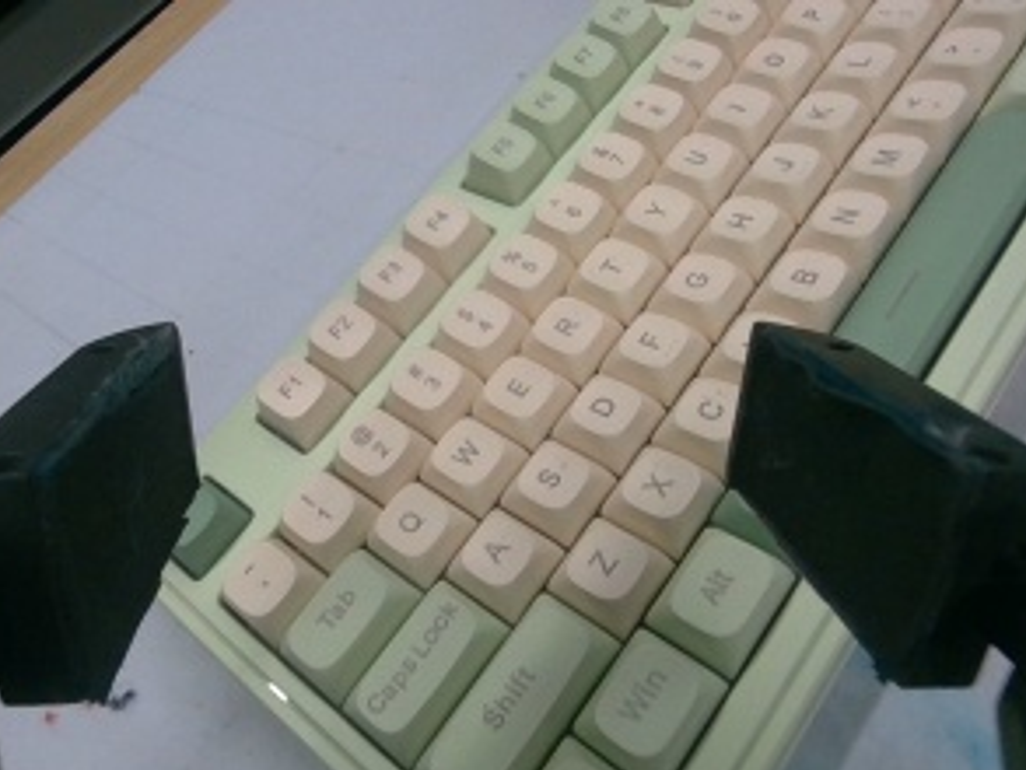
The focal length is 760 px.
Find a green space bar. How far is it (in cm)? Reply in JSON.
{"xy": [926, 281], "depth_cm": 15.0}
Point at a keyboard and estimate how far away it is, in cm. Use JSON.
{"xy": [477, 572], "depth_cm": 14.8}
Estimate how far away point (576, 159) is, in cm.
20.1
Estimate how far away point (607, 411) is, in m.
0.158
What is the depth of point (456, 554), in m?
0.153
